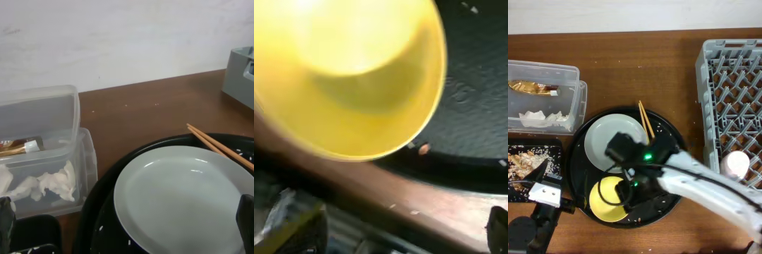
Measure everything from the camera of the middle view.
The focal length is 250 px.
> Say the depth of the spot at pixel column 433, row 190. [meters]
0.225
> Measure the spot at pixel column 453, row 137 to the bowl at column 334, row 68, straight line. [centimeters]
10.5
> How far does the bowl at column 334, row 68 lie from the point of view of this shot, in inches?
7.5
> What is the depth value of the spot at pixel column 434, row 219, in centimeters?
24.1
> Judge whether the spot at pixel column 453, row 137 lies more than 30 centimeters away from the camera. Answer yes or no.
No.
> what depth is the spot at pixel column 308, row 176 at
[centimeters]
26.7
